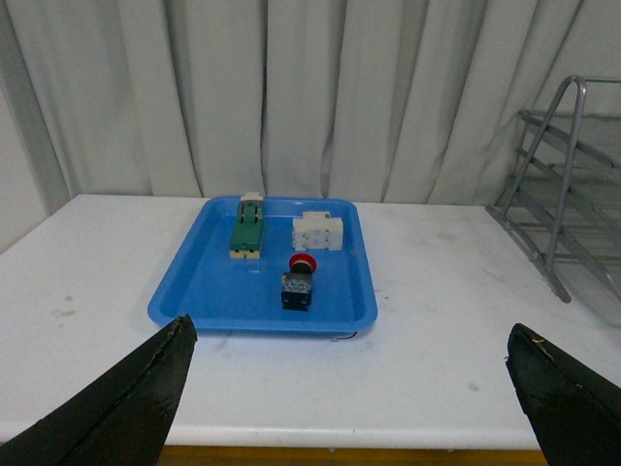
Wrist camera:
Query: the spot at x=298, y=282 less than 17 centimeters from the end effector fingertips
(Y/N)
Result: N
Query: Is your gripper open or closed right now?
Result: My gripper is open, with its two dark fingers spread far apart.
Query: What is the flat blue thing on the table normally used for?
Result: It looks like a tray, which is normally used for holding or carrying things.
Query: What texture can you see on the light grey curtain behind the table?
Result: The curtain hangs in soft vertical folds.
